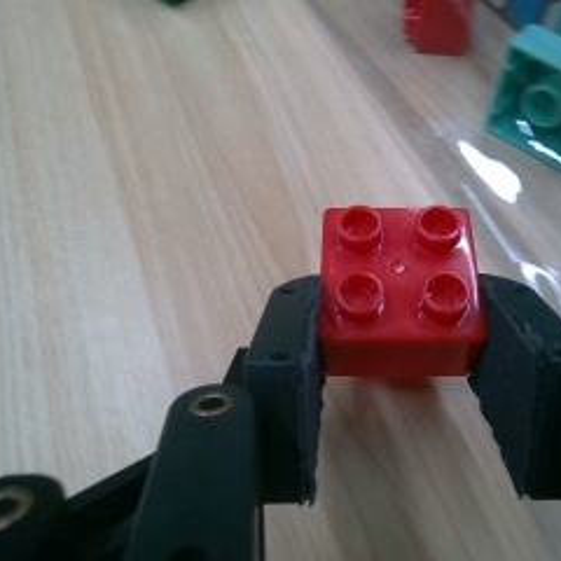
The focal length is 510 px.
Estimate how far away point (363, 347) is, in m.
0.084
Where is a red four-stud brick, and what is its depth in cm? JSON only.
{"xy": [398, 286], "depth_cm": 8.8}
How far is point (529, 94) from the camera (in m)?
0.152
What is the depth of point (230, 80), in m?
0.180
